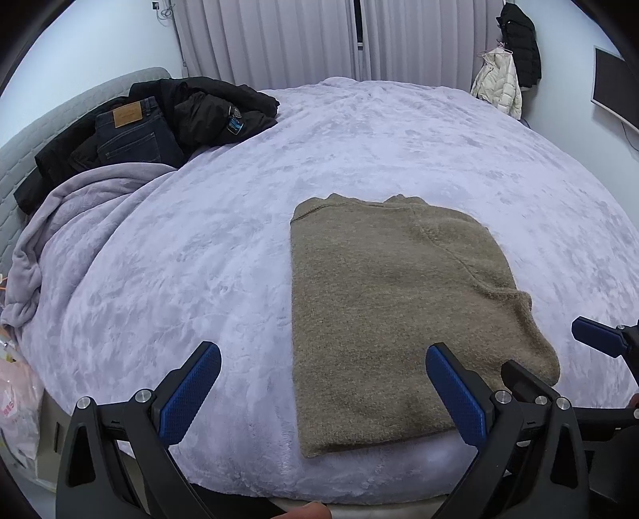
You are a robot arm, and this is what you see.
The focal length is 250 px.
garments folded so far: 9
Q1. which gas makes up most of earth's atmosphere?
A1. Nitrogen makes up most of Earth's atmosphere.

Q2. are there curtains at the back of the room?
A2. Yes, grey ones.

Q3. Give me the depth of the tan knit sweater near (391,304). (in inches)
A3. 6.9

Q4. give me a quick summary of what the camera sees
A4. A folded piece of clothing lies on a plush-covered bed between gripper jaws, with dark clothes piled near the headboard and curtains behind.

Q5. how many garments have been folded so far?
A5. 9 garments have been folded so far.

